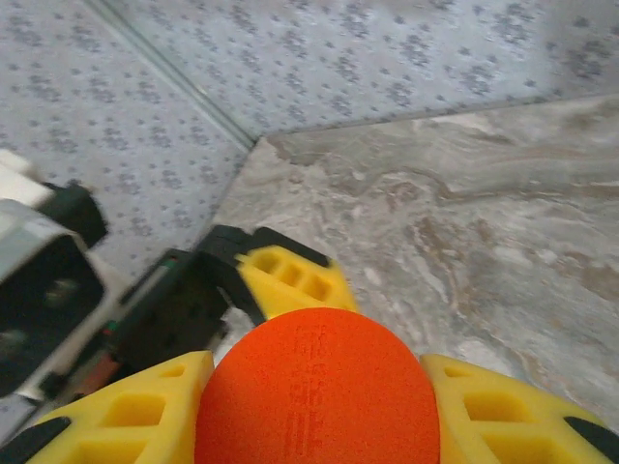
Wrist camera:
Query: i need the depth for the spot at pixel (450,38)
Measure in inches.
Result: 17.4 inches
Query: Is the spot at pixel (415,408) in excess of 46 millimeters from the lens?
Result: yes
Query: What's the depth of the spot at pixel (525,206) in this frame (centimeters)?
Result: 39.1 centimeters
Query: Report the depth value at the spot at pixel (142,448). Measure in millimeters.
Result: 61 millimeters
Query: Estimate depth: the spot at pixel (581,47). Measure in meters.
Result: 0.387 meters
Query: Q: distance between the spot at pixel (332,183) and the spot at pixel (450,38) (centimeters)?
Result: 25.9 centimeters
